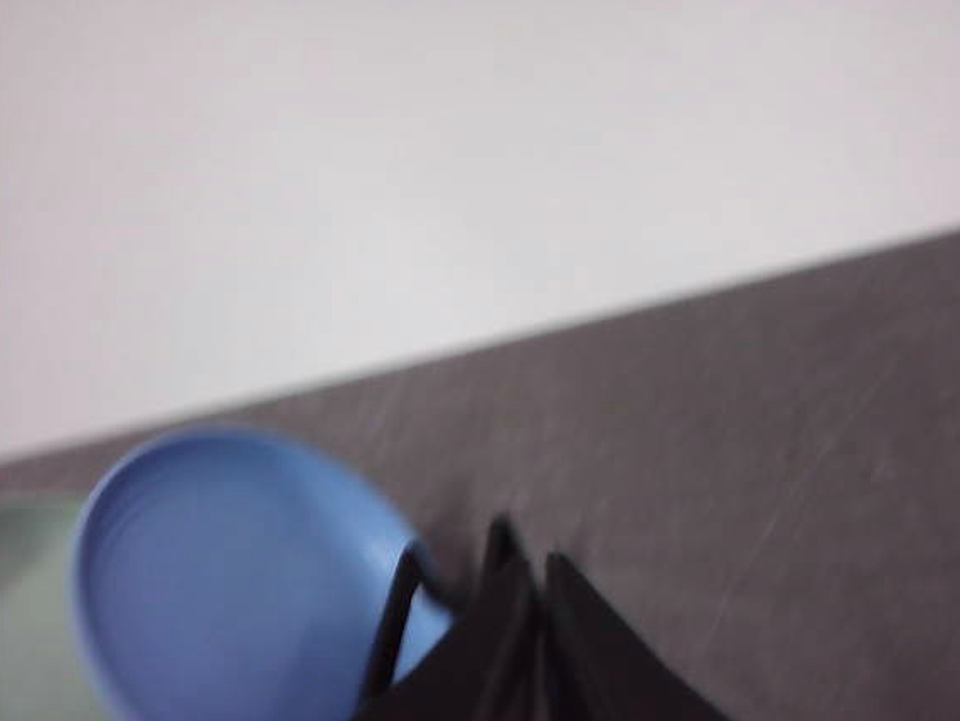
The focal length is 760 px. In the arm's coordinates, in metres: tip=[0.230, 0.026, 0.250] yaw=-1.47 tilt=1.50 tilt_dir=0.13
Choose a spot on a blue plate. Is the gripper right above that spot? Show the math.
Blue plate: at (236, 593)
Spot straight below the gripper: below the picture
Gap right in the picture ≈ -0.190 m
Gap up in the picture ≈ 0.190 m
Picture right, in the arm's axes = (cos(yaw), sin(yaw)) = (cos(-1.47), sin(-1.47)) = (0.101, -0.995)
Picture up, in the arm's axes = (-sin(yaw), cos(yaw)) = (0.995, 0.101)
Move = gap right * picture right + gap up * picture up = -0.190 * (0.101, -0.995) + 0.190 * (0.995, 0.101) = (0.170, 0.208) m
New position = tip + move = (0.230, 0.026) + (0.170, 0.208) = (0.400, 0.234) m
Length of the move = sqrt(0.170^2 + 0.208^2) = 0.269 m
Lined up (within 0.02 m)? 0.269 >= 0.02, so no
